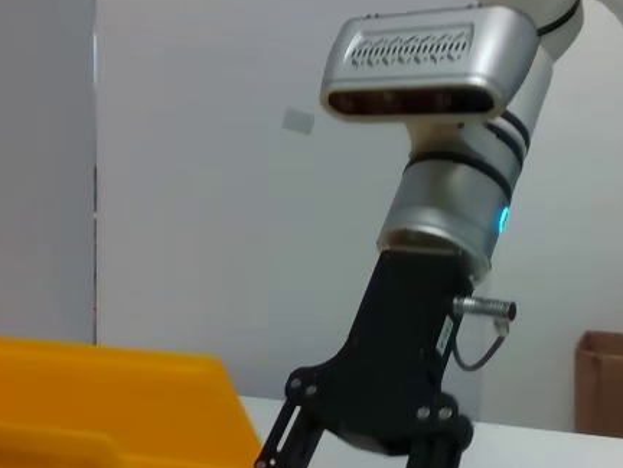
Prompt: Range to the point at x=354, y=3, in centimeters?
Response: 86.2cm

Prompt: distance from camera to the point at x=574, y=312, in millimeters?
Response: 2631mm

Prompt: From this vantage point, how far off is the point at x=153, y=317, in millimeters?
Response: 886mm

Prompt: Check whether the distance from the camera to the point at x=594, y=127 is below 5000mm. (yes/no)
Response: Yes

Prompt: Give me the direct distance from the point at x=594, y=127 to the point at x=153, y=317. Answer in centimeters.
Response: 195.8cm

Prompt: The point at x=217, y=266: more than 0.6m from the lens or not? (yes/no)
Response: Yes

